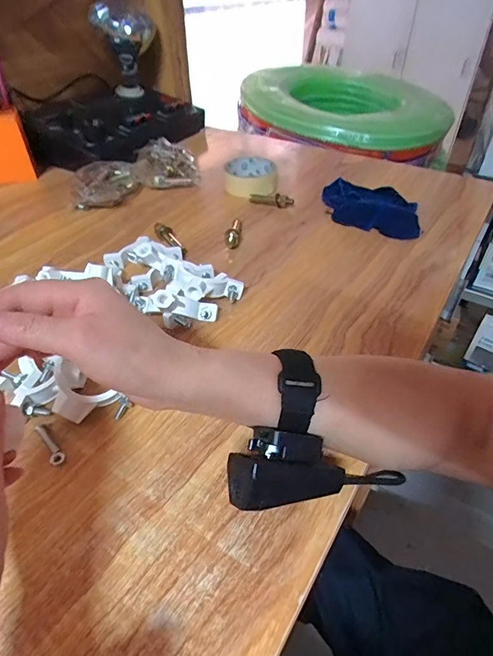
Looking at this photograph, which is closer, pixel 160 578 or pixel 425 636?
pixel 160 578

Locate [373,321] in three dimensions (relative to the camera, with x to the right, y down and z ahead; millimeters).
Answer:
(128, -7, 413)

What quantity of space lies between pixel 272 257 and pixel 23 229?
34.8cm

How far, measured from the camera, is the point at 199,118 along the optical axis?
847 mm

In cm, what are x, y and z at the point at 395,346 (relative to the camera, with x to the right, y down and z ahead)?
(14.1, 1.7, 38.9)

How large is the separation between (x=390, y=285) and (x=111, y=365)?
1.116ft

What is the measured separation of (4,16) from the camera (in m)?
0.71

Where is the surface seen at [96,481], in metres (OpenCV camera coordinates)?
(-0.105, 0.108, 0.289)

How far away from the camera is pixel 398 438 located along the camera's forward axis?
0.26m

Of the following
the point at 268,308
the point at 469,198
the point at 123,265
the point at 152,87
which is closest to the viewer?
the point at 268,308

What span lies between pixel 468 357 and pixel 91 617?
927 millimetres

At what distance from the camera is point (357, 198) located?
1.829ft

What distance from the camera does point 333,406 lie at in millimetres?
255

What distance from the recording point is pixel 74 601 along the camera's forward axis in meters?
0.24

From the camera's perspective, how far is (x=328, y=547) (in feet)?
0.84

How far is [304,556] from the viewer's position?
0.25 metres

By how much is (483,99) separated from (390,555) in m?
1.46

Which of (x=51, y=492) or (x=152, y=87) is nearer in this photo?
(x=51, y=492)

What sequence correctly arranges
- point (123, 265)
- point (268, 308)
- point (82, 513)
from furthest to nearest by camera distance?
point (123, 265)
point (268, 308)
point (82, 513)

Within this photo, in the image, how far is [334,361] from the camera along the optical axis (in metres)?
0.28

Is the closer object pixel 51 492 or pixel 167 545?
pixel 167 545

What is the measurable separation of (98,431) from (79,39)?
83.6 cm
